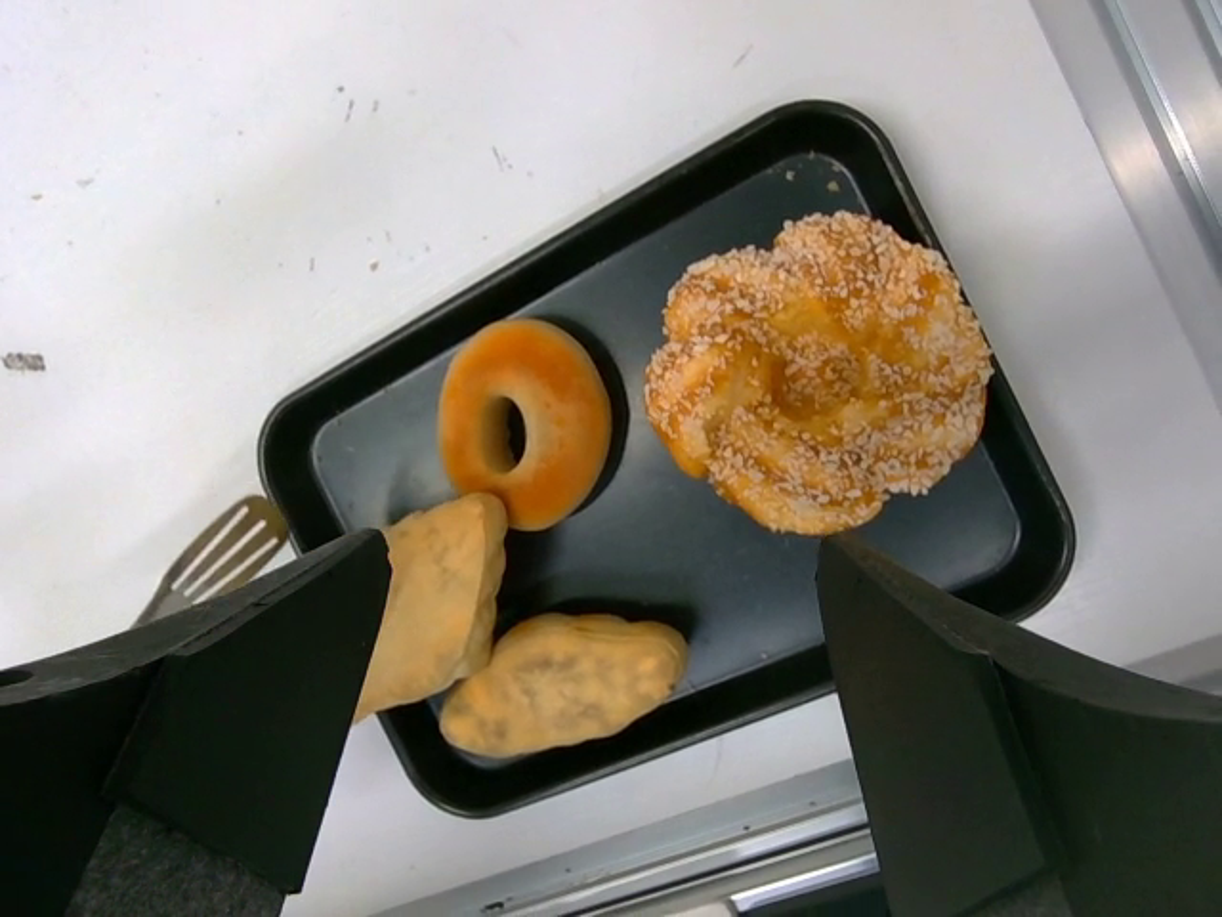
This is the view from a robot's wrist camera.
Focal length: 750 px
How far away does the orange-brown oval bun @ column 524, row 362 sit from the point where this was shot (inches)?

13.1in

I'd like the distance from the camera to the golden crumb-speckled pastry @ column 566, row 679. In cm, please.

34.4cm

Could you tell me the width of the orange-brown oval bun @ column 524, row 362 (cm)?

8.0cm

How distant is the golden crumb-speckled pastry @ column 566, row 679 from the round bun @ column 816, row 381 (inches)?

6.9in

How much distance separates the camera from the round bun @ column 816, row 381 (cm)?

29.8cm

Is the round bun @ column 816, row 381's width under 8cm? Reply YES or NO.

NO

